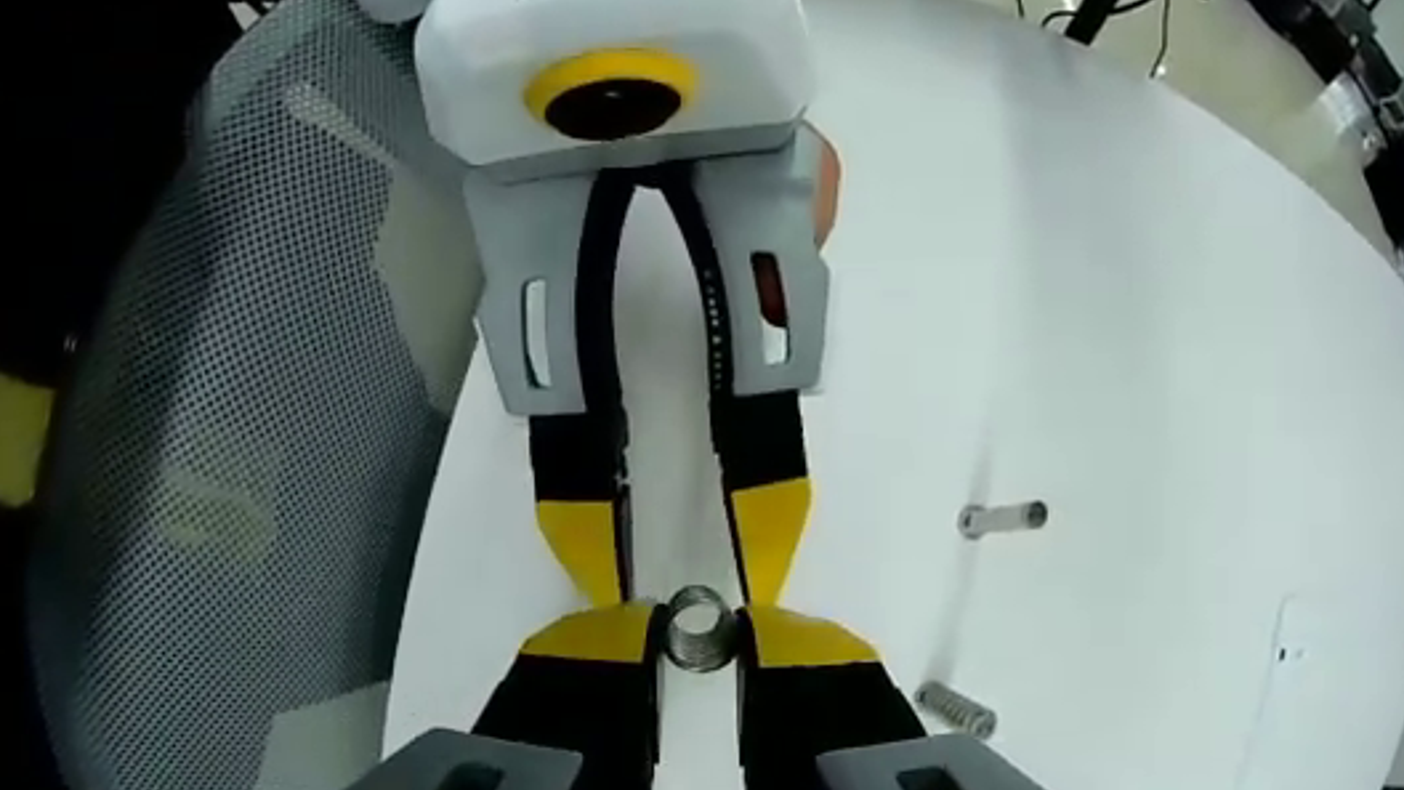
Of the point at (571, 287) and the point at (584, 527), the point at (571, 287) is higher.
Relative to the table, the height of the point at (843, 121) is 0mm.
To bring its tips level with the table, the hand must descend 116mm.
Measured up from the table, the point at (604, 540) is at 109mm.
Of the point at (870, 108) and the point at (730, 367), the point at (870, 108) is lower.
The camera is 254mm above the table.
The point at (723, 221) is 140mm above the table.
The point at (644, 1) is 207mm above the table.
